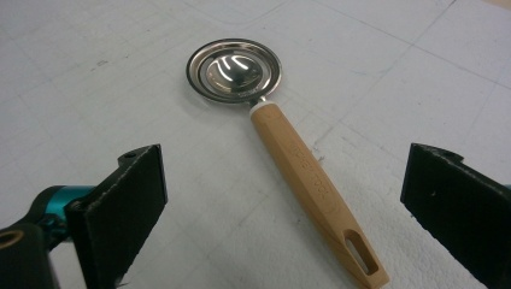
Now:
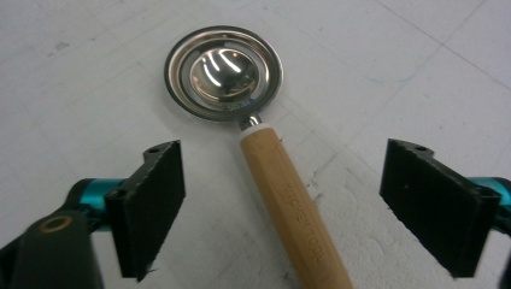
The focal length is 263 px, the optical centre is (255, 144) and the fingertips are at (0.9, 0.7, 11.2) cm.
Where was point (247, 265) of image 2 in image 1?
[263, 215]
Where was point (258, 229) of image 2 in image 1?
[270, 186]
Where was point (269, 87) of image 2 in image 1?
[271, 78]
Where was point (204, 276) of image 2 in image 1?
[226, 225]
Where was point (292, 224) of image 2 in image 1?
[303, 177]
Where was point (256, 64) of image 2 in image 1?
[259, 64]
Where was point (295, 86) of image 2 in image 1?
[293, 80]
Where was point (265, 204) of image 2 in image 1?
[276, 165]
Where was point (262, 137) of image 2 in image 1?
[268, 110]
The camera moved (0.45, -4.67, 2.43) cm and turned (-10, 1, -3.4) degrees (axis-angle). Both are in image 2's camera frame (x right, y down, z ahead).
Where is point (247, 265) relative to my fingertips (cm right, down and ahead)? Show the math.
Match in image 1: (263, 215)
Lens distortion: small
With the camera's turn undone = (263, 215) rotated by (10, -1, 3.4) degrees = (255, 168)
Shift in y = 168 - 265 = -97 px
Pixels from centre = 168 - 144 = 24 px
Depth = (focal length * move down - pixels from centre * move ahead) / shift = (263 * (-4.67) - 24 * 2.43) / (-97) = (-1228.21 - 58.32) / (-97) = -1286.53 / (-97) = 13.3 cm
Right of the camera = (x - centre x) * depth / focal length = (247 - 255) * 13.3 / 263 = -0.4 cm
Down from the camera = (y - centre y) * depth / focal length = (265 - 144) * 13.3 / 263 = 6.1 cm
Offset = (right, down, depth) - fingertips = (-0.4, 6.1, 13.3) - (0.9, 0.7, 11.2) = (-1.3, 5.4, 2.1) cm
Between the fingers? no
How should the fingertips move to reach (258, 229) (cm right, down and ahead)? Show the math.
Match in image 1: (270, 186)
Lens distortion: small
With the camera's turn undone = (270, 186) rotated by (10, -1, 3.4) degrees = (264, 140)
Shift in y = 140 - 229 = -89 px
Pixels from centre = 140 - 144 = -4 px
Depth = (focal length * move down - pixels from centre * move ahead) / shift = (263 * (-4.67) - (-4) * 2.43) / (-89) = (-1228.21 - (-9.72)) / (-89) = -1218.49 / (-89) = 13.7 cm
Right of the camera = (x - centre x) * depth / focal length = (258 - 255) * 13.7 / 263 = 0.2 cm
Down from the camera = (y - centre y) * depth / focal length = (229 - 144) * 13.7 / 263 = 4.4 cm
Offset = (right, down, depth) - fingertips = (0.2, 4.4, 13.7) - (0.9, 0.7, 11.2) = (-0.7, 3.7, 2.5) cm
Between the fingers? no
